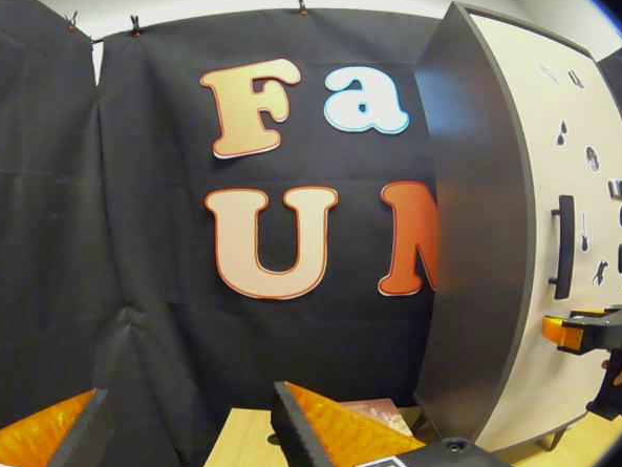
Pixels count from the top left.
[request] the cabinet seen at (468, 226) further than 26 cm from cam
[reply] yes
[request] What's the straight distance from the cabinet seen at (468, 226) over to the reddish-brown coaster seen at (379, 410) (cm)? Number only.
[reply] 44.5
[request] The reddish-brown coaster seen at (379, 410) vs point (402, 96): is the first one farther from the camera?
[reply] no
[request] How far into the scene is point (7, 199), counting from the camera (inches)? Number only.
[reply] 15.8
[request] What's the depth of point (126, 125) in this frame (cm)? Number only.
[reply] 78.9
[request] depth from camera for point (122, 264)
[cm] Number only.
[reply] 74.8
